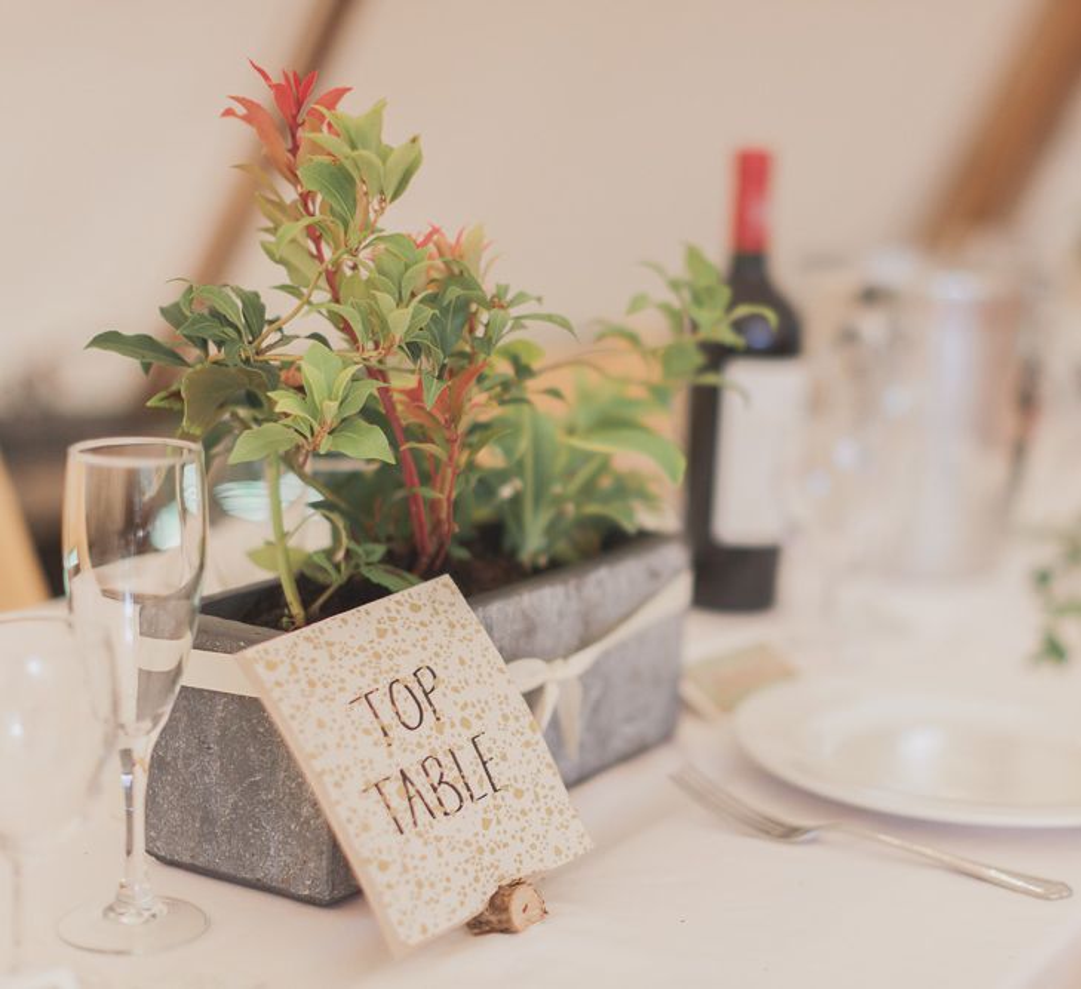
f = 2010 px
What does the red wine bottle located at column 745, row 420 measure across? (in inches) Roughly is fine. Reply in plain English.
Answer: The red wine bottle located at column 745, row 420 measures 3 inches across.
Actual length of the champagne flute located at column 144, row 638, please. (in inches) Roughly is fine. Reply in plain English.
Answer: Along its longest axis, the champagne flute located at column 144, row 638 measures 8 inches.
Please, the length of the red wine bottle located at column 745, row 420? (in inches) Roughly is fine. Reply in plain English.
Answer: At its longest, the red wine bottle located at column 745, row 420 measures roughly 12 inches.
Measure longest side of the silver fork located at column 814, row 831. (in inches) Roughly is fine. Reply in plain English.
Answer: At full length, the silver fork located at column 814, row 831 measures close to 8 inches.
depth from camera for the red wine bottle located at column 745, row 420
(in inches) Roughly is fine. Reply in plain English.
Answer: The red wine bottle located at column 745, row 420 is at a depth of 51 inches.
